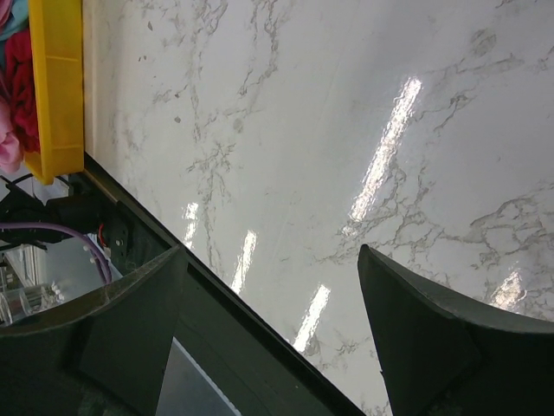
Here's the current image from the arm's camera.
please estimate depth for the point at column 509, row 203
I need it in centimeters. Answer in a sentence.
The camera is separated from the point at column 509, row 203 by 18.8 centimeters.
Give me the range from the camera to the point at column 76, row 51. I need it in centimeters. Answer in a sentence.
The camera is separated from the point at column 76, row 51 by 45.9 centimeters.
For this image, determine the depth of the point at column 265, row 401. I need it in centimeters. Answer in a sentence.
From the viewpoint of this photo, the point at column 265, row 401 is 36.4 centimeters away.
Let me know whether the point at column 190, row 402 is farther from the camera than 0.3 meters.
Yep
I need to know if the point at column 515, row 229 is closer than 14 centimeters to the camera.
Nope
